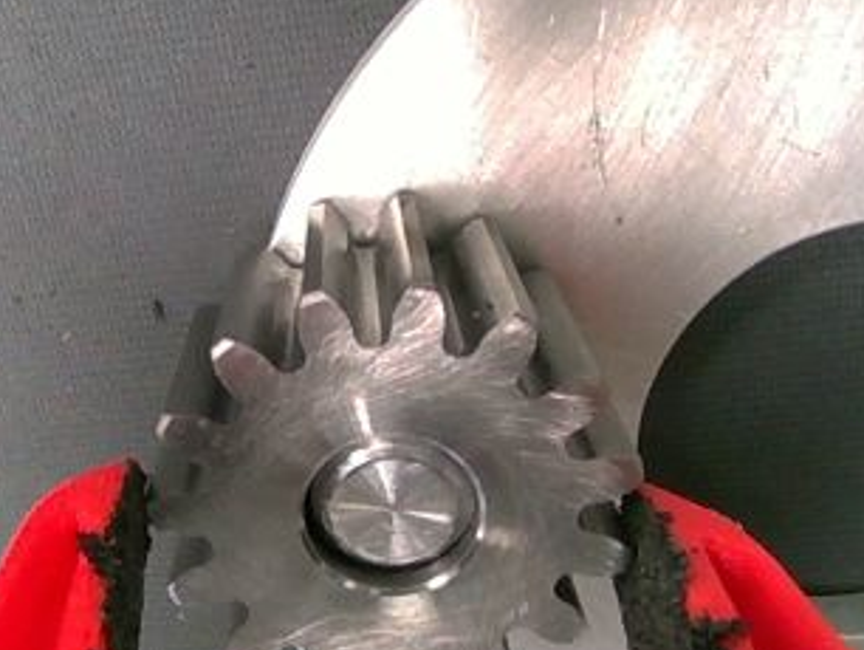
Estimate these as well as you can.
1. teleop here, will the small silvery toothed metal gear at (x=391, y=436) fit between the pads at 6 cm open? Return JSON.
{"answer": true}
